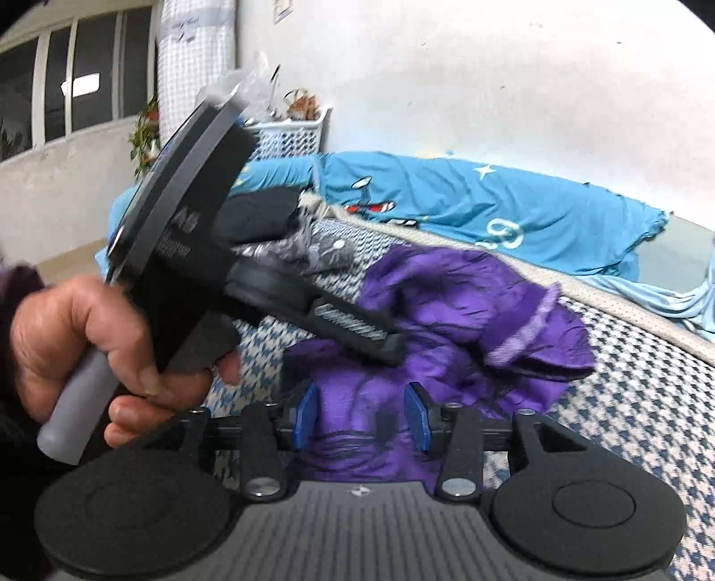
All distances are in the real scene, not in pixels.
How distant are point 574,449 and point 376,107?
93.9 cm

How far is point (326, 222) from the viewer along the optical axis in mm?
806

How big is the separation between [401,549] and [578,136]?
0.658 m

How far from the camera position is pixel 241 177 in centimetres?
75.2

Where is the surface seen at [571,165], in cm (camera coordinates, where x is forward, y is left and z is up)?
(47.6, -38.5, 26.4)

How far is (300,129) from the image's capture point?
90.7cm

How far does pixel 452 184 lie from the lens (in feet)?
1.971

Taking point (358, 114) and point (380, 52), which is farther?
point (358, 114)

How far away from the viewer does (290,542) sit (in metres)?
0.042

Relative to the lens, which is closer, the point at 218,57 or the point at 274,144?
the point at 274,144

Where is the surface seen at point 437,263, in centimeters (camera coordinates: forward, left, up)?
(21.4, -5.1, 3.1)

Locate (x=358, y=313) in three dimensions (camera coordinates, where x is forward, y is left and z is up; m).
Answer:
(0.147, 0.001, -0.001)

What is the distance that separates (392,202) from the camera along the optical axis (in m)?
0.726

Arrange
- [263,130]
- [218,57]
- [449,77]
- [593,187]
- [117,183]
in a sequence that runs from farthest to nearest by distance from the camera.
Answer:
[117,183], [218,57], [263,130], [449,77], [593,187]

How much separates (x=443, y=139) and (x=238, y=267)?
0.707 m

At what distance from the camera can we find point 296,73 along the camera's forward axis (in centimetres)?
100.6

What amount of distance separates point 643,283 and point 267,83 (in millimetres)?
1035

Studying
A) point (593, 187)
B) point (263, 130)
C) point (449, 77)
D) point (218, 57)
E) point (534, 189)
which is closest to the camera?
point (593, 187)

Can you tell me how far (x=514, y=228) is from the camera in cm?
51.5

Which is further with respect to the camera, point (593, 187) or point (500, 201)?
point (500, 201)

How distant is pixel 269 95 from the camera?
2.682 ft

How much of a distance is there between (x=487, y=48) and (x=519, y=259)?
1.514 ft

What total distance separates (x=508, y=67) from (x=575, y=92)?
15.3 cm
